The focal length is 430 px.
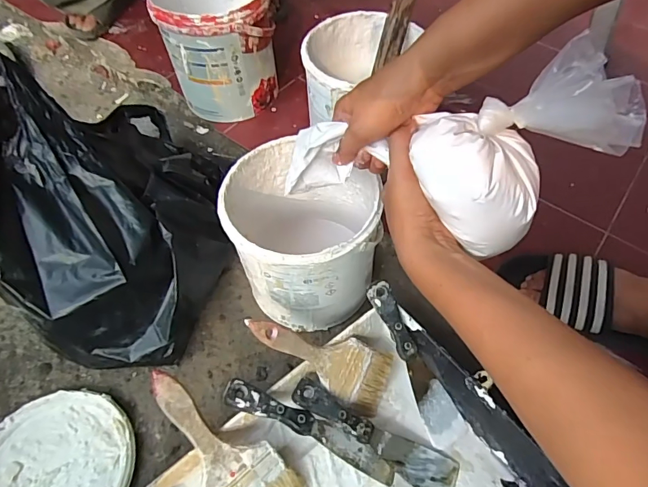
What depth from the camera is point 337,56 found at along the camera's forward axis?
0.676m

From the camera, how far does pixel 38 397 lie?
55.8cm

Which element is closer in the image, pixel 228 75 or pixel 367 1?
pixel 228 75

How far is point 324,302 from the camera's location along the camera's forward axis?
53.4 cm

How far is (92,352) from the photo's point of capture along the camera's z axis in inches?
21.34

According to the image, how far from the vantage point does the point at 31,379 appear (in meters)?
0.578

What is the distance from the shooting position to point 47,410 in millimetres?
547

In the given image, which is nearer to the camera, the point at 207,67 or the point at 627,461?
the point at 627,461

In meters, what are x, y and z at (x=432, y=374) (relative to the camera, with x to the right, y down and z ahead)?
(0.132, 0.159, 0.525)

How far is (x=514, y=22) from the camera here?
0.333 meters

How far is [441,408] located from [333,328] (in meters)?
0.173

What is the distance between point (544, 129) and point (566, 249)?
339 millimetres

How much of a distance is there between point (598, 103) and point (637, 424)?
0.219 m

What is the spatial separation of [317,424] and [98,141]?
452 mm

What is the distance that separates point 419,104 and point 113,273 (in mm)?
395

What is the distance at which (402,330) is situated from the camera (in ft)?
1.725

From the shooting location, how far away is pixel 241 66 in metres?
0.711

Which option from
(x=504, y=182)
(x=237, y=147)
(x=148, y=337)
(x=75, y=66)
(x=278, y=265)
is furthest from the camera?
(x=75, y=66)

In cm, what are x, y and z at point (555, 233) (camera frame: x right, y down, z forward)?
(35.0, -1.6, 63.9)

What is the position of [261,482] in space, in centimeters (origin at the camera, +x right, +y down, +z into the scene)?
(-6.2, 24.1, 44.8)

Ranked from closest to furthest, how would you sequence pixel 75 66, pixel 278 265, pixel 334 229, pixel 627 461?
pixel 627 461
pixel 278 265
pixel 334 229
pixel 75 66

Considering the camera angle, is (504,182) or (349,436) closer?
(504,182)

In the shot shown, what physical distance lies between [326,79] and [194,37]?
24.3cm
